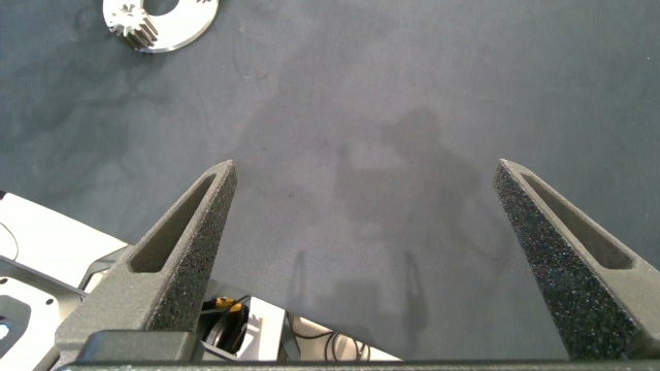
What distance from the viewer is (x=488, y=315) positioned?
30.8 centimetres

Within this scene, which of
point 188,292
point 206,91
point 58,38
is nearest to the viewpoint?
point 188,292

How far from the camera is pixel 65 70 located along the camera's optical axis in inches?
15.29

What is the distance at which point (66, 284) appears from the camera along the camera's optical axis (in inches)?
15.27

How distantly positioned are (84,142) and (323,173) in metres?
0.268

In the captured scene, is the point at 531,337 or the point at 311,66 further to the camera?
the point at 311,66

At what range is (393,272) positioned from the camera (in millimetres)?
320

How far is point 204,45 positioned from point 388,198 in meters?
0.275

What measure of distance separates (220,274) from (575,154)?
14.92 inches

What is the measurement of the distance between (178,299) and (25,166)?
1.365 feet

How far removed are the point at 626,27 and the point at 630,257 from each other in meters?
0.433

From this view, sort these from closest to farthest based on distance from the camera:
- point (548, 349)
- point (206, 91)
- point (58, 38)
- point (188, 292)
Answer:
1. point (188, 292)
2. point (548, 349)
3. point (206, 91)
4. point (58, 38)

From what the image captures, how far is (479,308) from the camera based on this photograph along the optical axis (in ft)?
1.016

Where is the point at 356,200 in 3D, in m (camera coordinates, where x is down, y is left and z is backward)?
(0.015, -0.022, -0.338)

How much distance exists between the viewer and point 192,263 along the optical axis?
8.6 centimetres

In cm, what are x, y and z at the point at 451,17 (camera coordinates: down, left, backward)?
(-19.5, -13.4, -38.3)

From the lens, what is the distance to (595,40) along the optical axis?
1.214 feet

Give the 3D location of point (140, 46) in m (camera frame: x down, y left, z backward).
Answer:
(-0.161, 0.223, -0.383)

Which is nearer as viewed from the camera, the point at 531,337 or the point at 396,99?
the point at 531,337

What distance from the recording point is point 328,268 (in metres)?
0.324

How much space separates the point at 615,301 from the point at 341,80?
33.5cm

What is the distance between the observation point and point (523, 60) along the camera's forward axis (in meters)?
0.367

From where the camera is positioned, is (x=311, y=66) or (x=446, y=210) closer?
(x=446, y=210)
